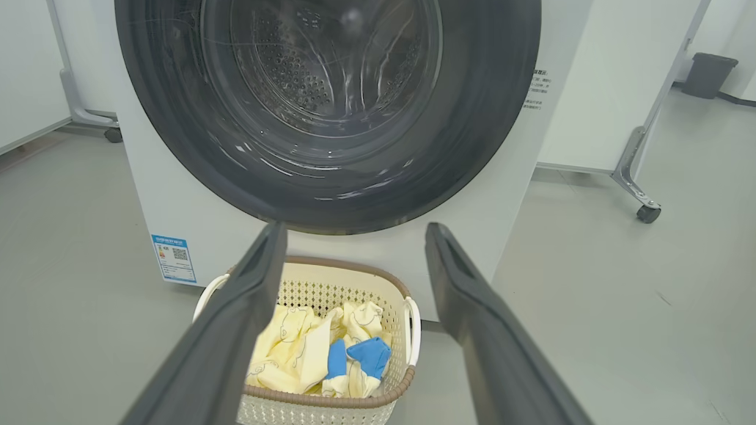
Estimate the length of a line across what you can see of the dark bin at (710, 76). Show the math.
Physical span ≈ 25.9 cm
Edge pixels: (690, 69), (724, 81)
Apparent span = √((724 − 690)² + (81 − 69)²) = 36 px
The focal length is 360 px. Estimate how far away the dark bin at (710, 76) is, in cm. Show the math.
Depth = focal length × physical span ÷ apparent span = 360 × 25.9 ÷ 36 = 259.0 cm
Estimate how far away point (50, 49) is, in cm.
108.2
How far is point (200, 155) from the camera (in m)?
0.486
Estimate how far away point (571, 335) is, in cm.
66.0
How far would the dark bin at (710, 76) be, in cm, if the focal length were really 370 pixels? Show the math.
Depth = focal length × physical span ÷ apparent span = 370 × 25.9 ÷ 36 = 266.2 cm
